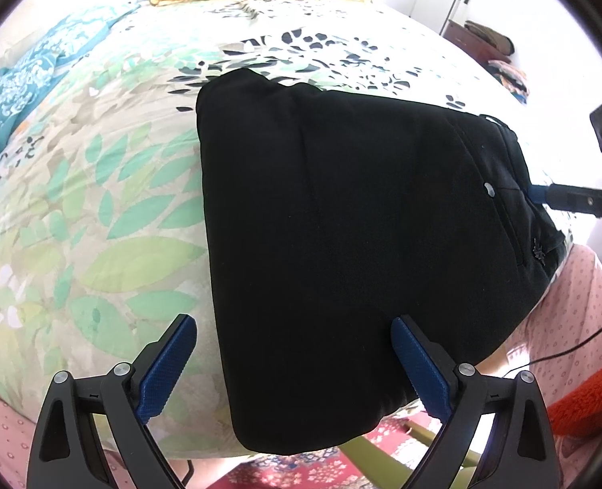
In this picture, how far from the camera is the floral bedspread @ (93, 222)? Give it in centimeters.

15.3

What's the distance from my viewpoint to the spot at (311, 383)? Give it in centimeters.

9.1

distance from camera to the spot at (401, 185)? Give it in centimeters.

13.7

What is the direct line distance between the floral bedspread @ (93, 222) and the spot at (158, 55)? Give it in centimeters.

38.9

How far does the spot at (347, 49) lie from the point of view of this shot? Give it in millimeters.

377

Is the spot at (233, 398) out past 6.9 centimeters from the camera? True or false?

true

